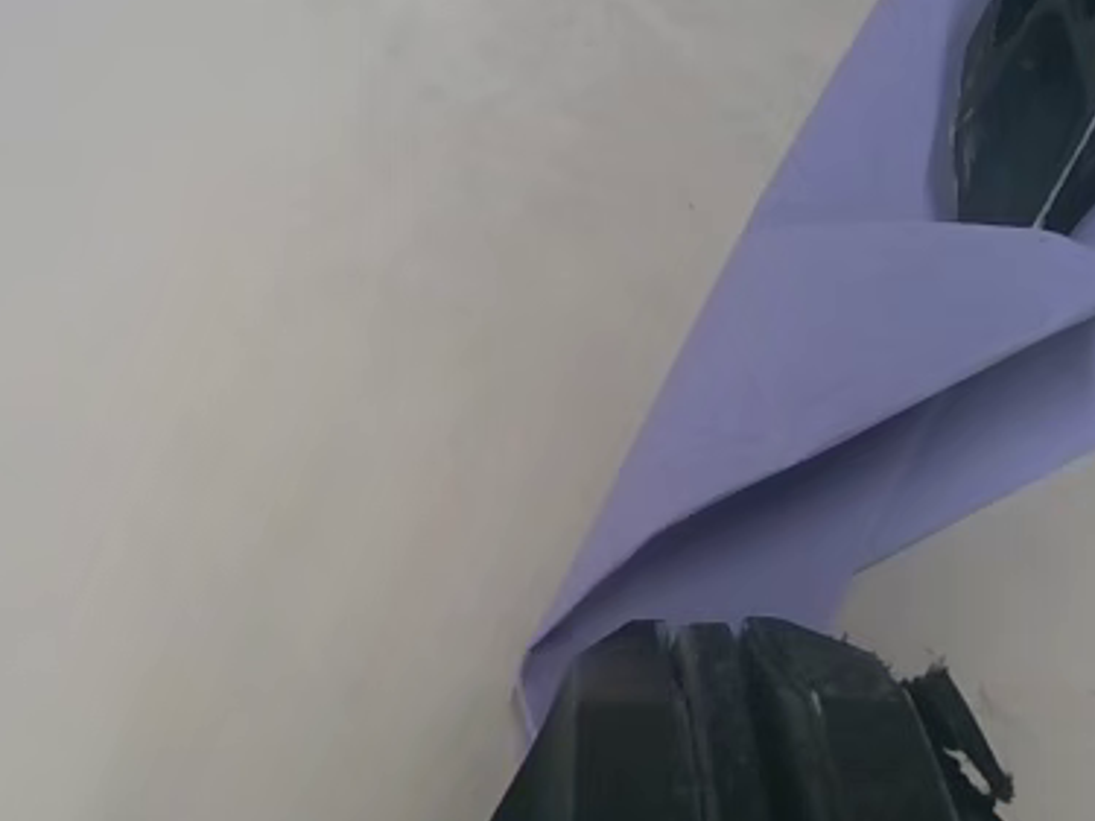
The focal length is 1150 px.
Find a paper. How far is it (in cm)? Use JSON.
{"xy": [889, 363], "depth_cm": 10.2}
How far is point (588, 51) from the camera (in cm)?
16.2
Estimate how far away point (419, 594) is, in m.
0.116
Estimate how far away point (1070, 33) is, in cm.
10.3
